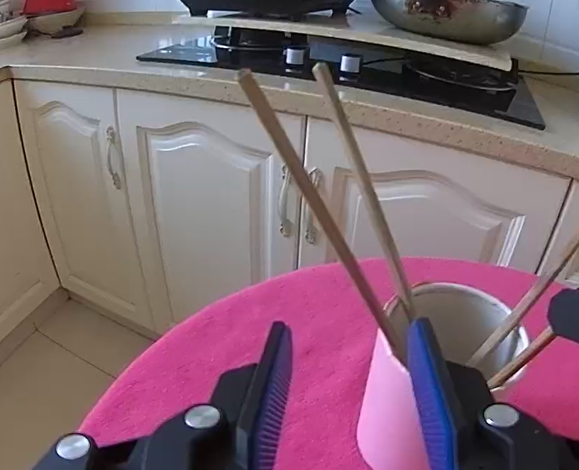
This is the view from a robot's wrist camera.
Question: Give me the range from the camera to the spot at pixel x=345, y=168.
Answer: About 66.3 cm.

Question: Could you check if the spot at pixel x=97, y=118 is closer to the camera than 50 cm?
Answer: No

Question: Which of the spot at pixel x=211, y=378 or the spot at pixel x=67, y=122 is the shorter distance from the camera?
Answer: The spot at pixel x=211, y=378 is closer.

Question: What's the z-distance of the spot at pixel x=313, y=286 from the camera?
Answer: Somewhere near 39.7 cm.

Question: Tell me the distance from the viewpoint to the spot at pixel x=487, y=320.
Answer: Its depth is about 22.7 cm.

Question: Less than 50 cm from the camera: is that where the spot at pixel x=81, y=225 is?
Answer: No

Question: what is distance between the spot at pixel x=97, y=118 and the spot at pixel x=211, y=378
Answer: Best guess: 72.0 cm.

